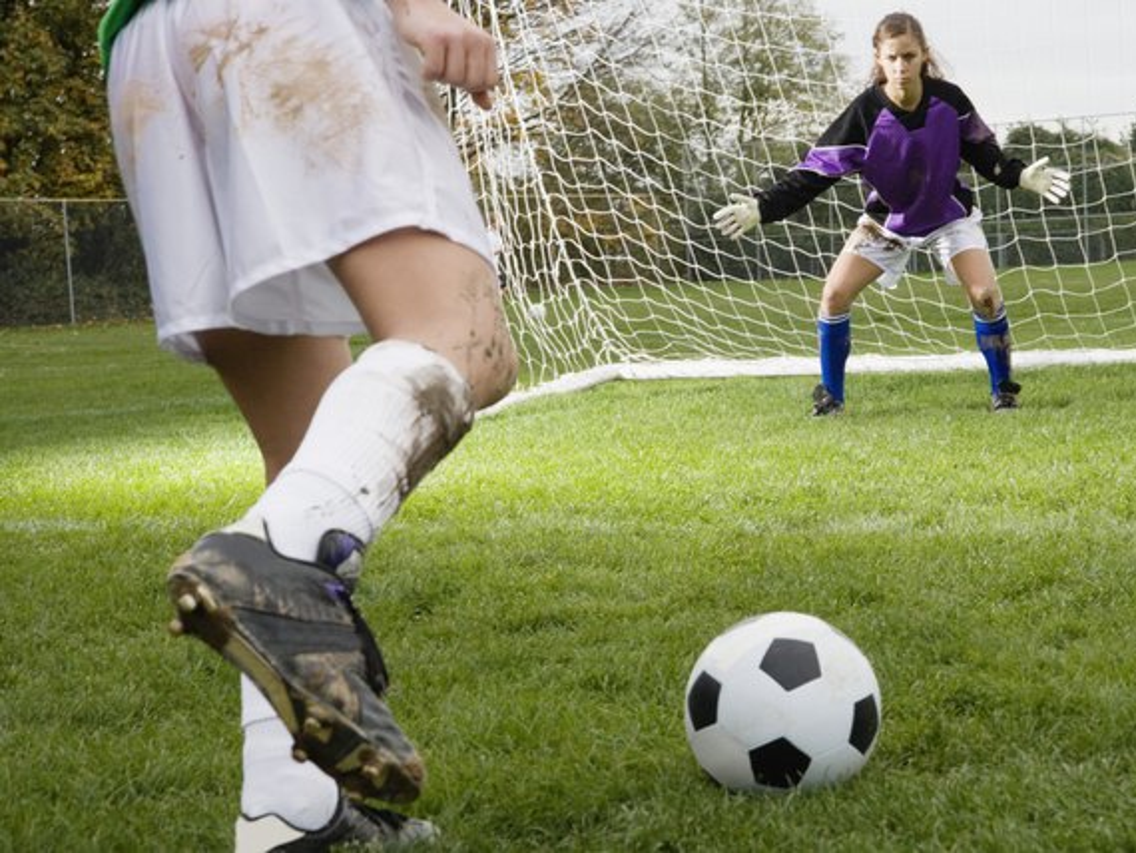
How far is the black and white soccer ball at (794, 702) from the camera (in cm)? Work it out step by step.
Endpoints: (684, 702), (881, 702)
Actual span ≈ 30.2 cm
Span in the image = 881 − 684 = 197 px
Focal length ≈ 1570 px
Distance = focal length × actual span ÷ span in the image = 1570 × 30.2 ÷ 197 = 240.7 cm
